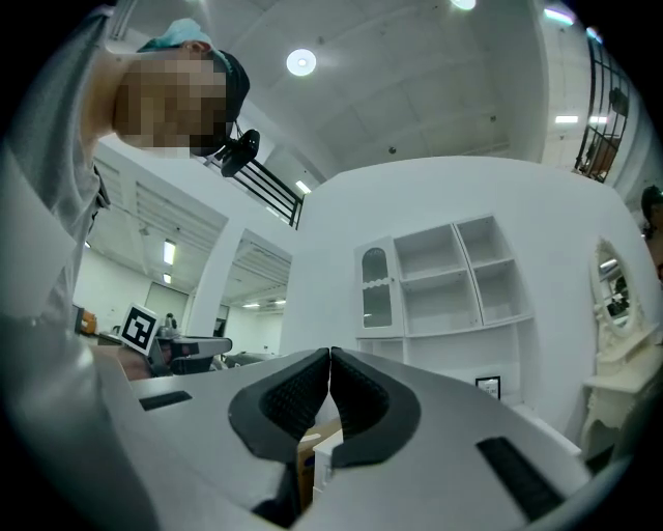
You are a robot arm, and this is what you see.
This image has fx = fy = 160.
Operator: Depth order question: does the spot at pixel (391, 143) come after the cabinet door at (375, 286) going away from the camera?
[a] No [b] Yes
Robot: [b] Yes
Operator: Would the spot at pixel (319, 270) be more than 3.6 m from the camera in this shot?
[a] Yes [b] No
Robot: [b] No
Operator: Estimate the real-world distance between the spot at pixel (236, 318) and the cabinet door at (375, 286).
[a] 3.82 m [b] 6.60 m
Robot: [b] 6.60 m
